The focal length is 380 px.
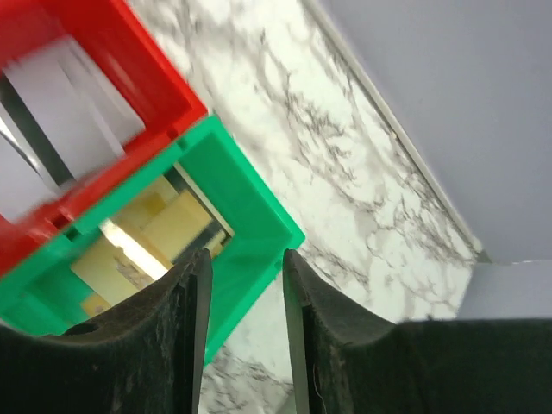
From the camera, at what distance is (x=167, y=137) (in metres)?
0.242

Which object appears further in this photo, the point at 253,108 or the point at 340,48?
the point at 340,48

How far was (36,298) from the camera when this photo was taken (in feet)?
0.711

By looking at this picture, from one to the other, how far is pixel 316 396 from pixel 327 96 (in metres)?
0.417

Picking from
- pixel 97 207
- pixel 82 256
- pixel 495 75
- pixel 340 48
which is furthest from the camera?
pixel 340 48

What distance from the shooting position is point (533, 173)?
1.591 ft

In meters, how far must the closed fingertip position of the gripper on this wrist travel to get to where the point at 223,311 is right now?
0.122

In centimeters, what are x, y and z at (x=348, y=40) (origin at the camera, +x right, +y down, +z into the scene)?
(9.3, -21.4, 48.6)

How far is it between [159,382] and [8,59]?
0.866ft

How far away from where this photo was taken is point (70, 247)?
0.200m

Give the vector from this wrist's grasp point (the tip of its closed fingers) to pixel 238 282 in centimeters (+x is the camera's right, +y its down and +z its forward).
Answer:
(-1.7, 3.7, 13.3)

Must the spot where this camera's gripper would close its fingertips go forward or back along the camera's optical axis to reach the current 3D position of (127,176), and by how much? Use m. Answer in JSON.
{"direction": "forward", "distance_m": 0.078}

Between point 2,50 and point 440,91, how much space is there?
1.494 ft

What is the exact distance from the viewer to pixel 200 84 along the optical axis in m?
0.351

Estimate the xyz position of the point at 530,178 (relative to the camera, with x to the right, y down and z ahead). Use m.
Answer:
(0.326, -0.037, 0.491)

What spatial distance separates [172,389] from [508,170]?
53.5 cm

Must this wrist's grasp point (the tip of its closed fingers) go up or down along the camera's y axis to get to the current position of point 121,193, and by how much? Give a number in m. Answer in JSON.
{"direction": "up", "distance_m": 0.028}

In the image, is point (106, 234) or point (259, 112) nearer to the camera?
point (106, 234)

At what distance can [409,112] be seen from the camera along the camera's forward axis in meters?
0.519

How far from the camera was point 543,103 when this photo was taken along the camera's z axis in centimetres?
42.0

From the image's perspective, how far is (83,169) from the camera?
0.896 ft

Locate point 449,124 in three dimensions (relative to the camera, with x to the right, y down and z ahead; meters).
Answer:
(0.227, -0.108, 0.499)

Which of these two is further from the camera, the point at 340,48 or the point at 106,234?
the point at 340,48

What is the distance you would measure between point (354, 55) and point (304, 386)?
47.8 cm

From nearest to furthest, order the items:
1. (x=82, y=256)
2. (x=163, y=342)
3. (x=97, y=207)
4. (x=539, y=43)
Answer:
(x=163, y=342), (x=97, y=207), (x=82, y=256), (x=539, y=43)

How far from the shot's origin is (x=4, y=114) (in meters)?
0.249

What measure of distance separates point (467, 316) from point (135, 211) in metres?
0.503
